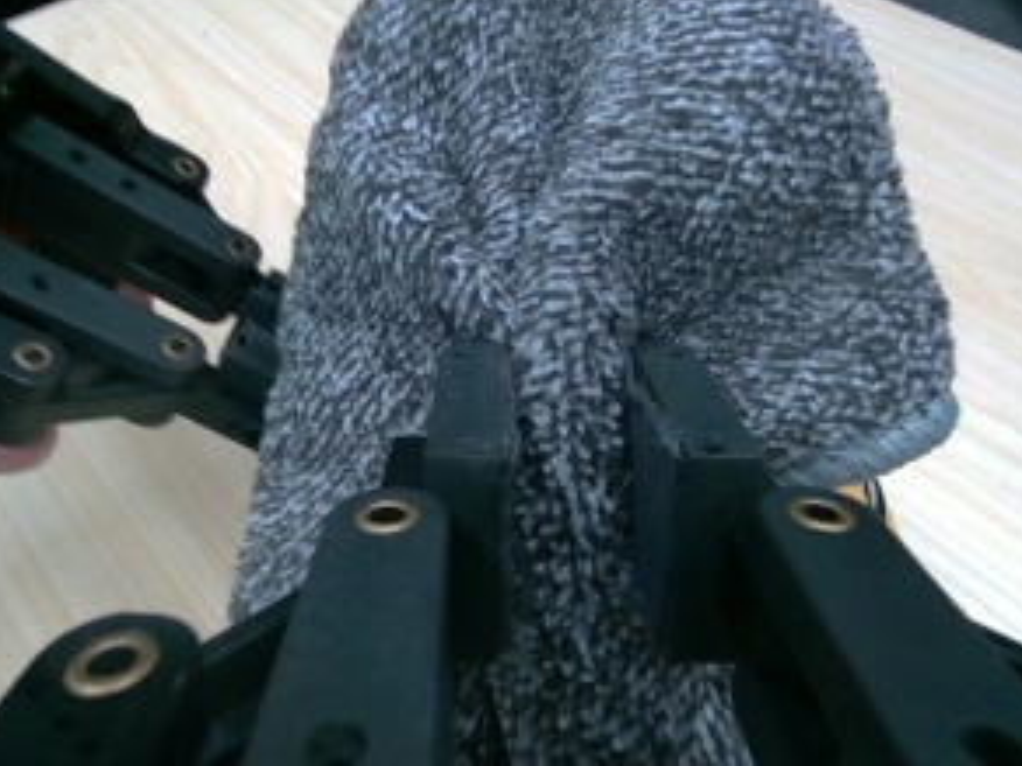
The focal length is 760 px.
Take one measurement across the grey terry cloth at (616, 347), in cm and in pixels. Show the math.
True size ~ 9.9 cm
Edges: (284, 291), (957, 405)
Size in the image = sqrt((957 - 284)**2 + (405 - 291)**2) = 683 px
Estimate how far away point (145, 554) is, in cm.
23.3
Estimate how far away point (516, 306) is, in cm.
9.8
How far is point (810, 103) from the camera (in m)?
0.10
